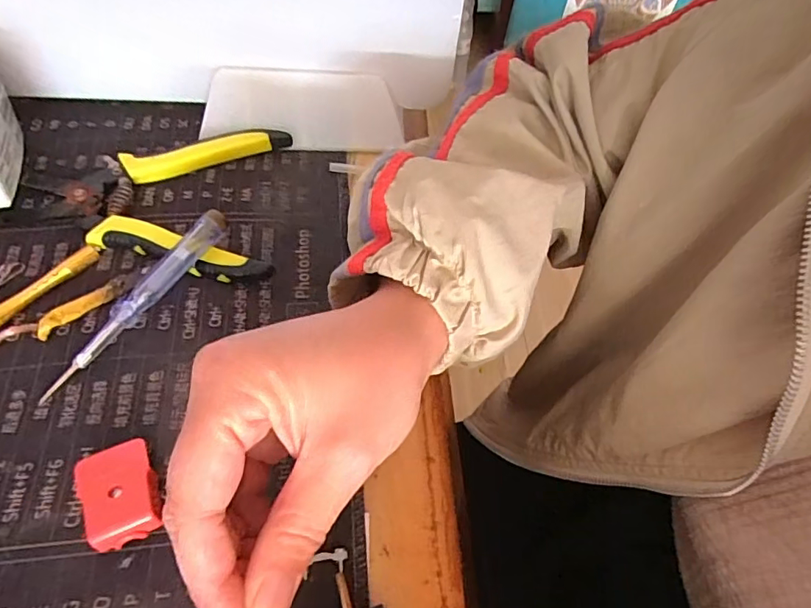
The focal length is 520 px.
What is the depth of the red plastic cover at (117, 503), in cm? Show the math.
Edges: (106, 449), (129, 543)
Physical size across the line of sight ≈ 4.2 cm
Apparent size = √((129 - 106)² + (543 - 449)²) = 97 px
Distance from the camera = focal length × physical size / apparent size = 520 × 4.2 / 97 = 22.5 cm
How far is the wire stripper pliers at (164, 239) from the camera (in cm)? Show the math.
Edges: (23, 185), (291, 139)
Physical size across the line of sight ≈ 16.2 cm
Apparent size = √((291 - 23)² + (185 - 139)²) = 272 px
Distance from the camera = focal length × physical size / apparent size = 520 × 16.2 / 272 = 31.0 cm
